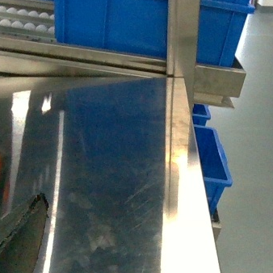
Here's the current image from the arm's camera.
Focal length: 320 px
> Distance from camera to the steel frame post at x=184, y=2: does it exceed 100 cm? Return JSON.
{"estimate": false}
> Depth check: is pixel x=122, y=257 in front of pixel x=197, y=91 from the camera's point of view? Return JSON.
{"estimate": true}
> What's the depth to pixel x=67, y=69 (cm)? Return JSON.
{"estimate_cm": 76.3}
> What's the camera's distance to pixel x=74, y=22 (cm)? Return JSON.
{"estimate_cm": 79.0}
